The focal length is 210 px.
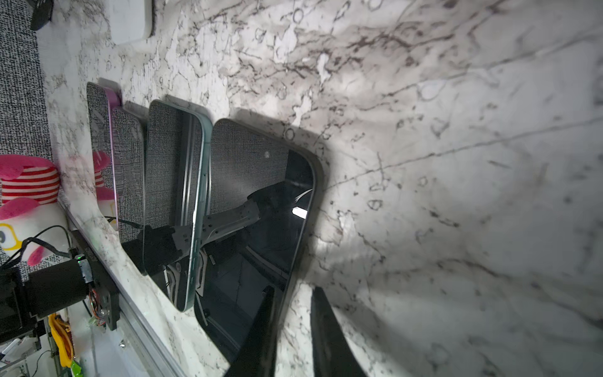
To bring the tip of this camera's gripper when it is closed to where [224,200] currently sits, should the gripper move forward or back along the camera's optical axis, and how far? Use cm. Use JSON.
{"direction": "forward", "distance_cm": 3.1}

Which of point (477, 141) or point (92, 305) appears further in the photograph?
point (92, 305)

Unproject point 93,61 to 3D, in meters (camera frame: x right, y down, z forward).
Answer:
(-0.226, -0.127, 0.239)

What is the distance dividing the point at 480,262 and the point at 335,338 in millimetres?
51

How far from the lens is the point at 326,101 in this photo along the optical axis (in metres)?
0.089

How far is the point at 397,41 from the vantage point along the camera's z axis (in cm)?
7.2

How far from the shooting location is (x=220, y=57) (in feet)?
0.401

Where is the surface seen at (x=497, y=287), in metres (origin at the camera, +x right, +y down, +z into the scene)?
(0.063, 0.031, 0.065)

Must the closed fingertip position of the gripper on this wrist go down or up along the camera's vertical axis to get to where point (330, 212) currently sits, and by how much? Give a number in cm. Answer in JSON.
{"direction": "up", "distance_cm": 3.7}

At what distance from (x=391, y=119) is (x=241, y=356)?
8.6cm

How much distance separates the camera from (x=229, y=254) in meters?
0.127

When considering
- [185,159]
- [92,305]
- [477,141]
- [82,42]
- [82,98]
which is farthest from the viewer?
[92,305]

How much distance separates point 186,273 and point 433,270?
6.19 inches

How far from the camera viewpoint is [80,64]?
26.8 centimetres

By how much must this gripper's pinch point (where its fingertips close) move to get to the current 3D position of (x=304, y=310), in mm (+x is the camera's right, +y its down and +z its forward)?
(7, 12, 15)

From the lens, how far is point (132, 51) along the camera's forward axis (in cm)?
18.3

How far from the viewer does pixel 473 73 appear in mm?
62

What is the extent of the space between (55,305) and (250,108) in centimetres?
42.4

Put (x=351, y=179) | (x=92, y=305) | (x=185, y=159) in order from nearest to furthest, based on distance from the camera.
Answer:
1. (x=351, y=179)
2. (x=185, y=159)
3. (x=92, y=305)

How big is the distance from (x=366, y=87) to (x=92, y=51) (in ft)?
1.034

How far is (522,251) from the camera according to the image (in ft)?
0.200

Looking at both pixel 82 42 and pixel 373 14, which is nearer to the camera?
pixel 373 14

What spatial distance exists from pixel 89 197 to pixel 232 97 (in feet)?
1.127

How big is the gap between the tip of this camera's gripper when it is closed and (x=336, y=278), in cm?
2.3

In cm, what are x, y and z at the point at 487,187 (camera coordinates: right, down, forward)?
(5.9, 0.2, 6.4)

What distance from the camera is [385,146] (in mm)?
78
